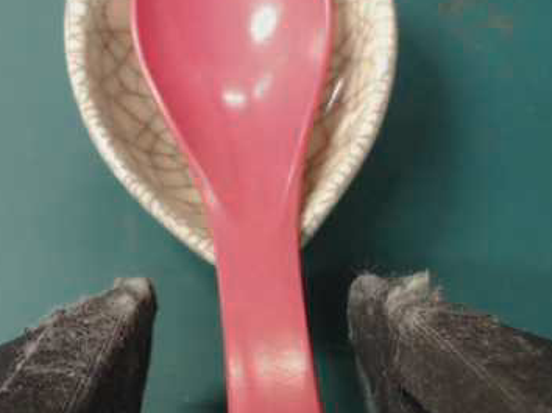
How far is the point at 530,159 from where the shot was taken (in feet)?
0.68

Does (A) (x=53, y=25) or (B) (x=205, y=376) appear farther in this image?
(A) (x=53, y=25)

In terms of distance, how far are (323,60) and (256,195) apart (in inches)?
1.25

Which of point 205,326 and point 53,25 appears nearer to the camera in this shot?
point 205,326

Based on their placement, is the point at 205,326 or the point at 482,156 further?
the point at 482,156

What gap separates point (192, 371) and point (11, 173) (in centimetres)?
5.7

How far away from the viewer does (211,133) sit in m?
0.19

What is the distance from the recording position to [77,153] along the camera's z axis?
0.20m

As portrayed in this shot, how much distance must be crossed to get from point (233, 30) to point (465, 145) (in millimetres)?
52

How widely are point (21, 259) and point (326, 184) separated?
0.196 ft

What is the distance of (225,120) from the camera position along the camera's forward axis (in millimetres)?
190

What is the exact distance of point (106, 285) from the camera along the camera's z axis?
188 mm

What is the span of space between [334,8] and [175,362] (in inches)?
3.02

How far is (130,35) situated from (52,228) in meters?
0.04

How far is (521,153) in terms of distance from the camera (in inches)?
8.20

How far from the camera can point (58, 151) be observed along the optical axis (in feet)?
0.67

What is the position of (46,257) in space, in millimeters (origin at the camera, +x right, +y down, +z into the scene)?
(-44, 10, 191)

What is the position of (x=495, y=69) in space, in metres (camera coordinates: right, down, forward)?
(0.046, -0.029, 0.220)

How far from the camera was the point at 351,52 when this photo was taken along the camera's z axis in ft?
0.65

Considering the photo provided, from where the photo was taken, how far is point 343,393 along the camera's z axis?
7.03 inches

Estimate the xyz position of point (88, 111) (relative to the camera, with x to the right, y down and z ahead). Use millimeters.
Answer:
(-34, -17, 182)
